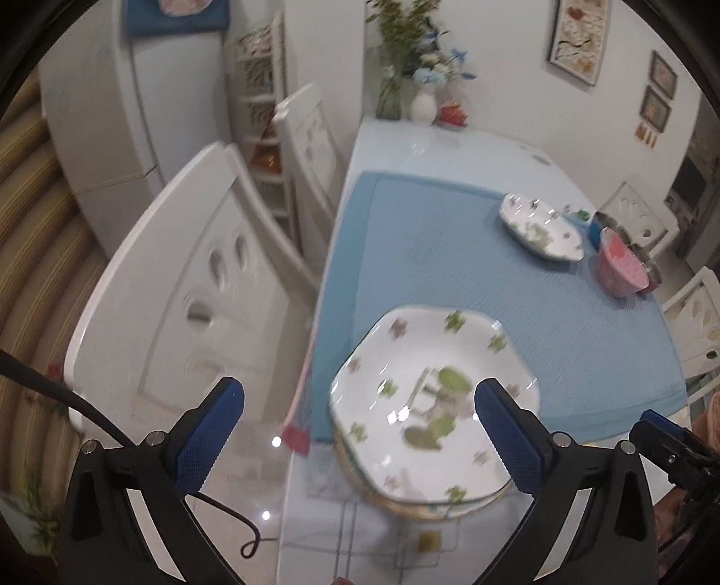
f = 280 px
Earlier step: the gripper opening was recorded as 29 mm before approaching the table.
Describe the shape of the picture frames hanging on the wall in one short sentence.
The picture frames are rectangular.
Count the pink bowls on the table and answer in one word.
One
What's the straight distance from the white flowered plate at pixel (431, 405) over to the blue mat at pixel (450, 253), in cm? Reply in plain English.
approx 23.0 centimeters
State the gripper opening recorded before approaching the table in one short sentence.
The gripper opening was recorded as 29 mm.
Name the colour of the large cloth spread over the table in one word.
Blue
